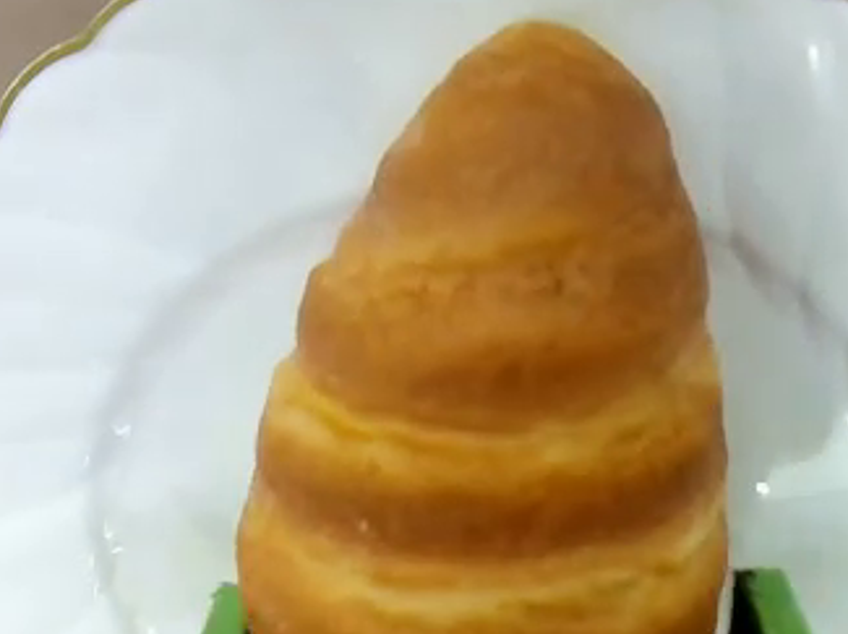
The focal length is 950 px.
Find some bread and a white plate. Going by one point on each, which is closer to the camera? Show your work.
Bread: pixel (484, 543), depth ~ 10.3 cm
White plate: pixel (105, 270), depth ~ 12.3 cm
Depths: 10.3 < 12.3
Answer: bread
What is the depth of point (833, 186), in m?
0.117
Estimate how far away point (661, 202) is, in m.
0.101
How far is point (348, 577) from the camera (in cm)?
10.9
